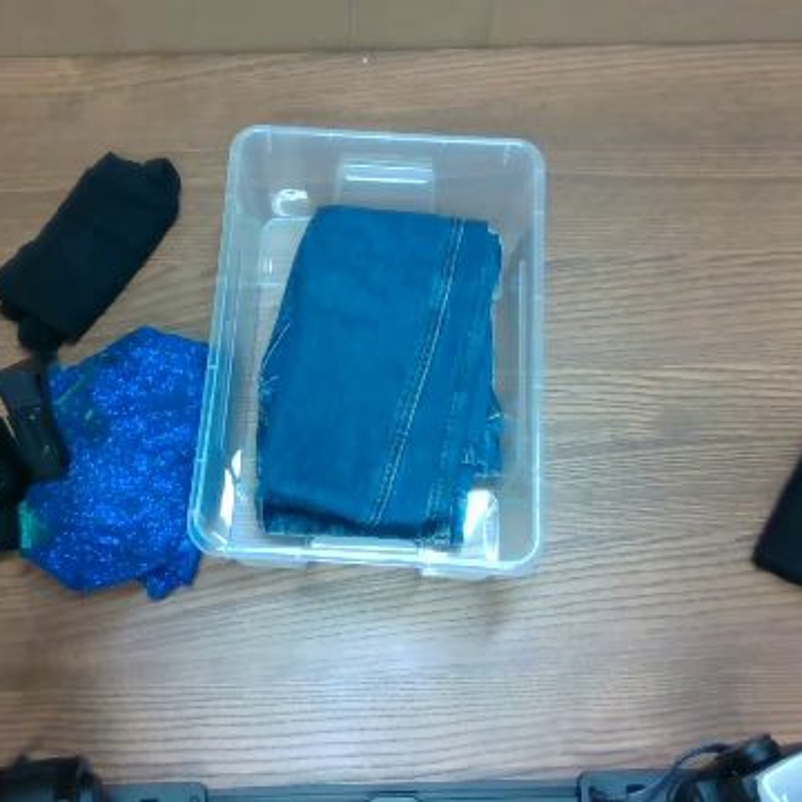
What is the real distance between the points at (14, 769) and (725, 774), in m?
0.499
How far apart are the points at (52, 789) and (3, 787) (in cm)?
3.6
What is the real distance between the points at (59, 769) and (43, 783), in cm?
1.4
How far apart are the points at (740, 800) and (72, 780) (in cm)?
45.5
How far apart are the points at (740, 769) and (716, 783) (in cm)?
3.8
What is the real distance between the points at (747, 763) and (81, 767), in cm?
46.2
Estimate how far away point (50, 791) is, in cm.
67.4
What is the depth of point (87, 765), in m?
0.722
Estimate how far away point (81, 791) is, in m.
0.693
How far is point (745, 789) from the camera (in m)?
0.682
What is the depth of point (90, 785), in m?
0.697
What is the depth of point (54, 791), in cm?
67.4
